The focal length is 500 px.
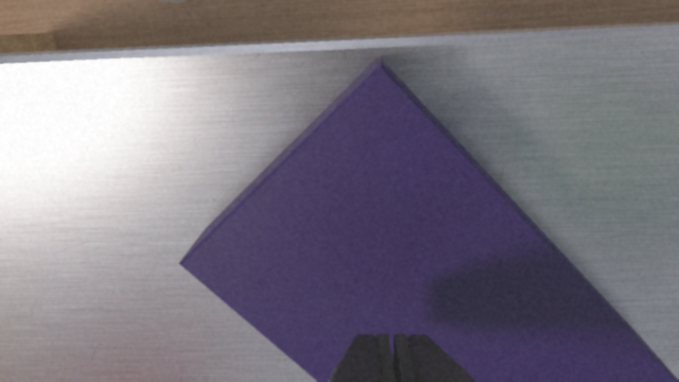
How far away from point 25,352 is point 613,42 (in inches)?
7.56

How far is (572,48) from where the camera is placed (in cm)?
12.1

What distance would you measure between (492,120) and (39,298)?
14.3 cm

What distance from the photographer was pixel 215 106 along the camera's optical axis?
130mm

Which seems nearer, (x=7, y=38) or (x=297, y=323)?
(x=297, y=323)

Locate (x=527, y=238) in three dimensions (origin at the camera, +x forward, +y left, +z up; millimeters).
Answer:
(113, -43, -11)

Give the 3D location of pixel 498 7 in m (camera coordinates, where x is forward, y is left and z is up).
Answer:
(0.954, -0.304, 0.351)

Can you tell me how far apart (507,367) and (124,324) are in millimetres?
112

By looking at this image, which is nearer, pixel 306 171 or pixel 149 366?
pixel 306 171

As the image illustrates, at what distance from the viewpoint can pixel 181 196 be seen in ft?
0.455

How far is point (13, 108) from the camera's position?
0.436 feet

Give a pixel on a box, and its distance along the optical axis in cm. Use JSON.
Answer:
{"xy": [406, 254], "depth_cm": 11.5}

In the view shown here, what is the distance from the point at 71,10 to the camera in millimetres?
993

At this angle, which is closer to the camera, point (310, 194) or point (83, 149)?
point (310, 194)

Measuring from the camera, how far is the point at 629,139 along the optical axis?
5.03 inches

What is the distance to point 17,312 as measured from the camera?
0.505ft

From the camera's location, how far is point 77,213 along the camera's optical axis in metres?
0.142

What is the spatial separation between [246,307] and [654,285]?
113 mm
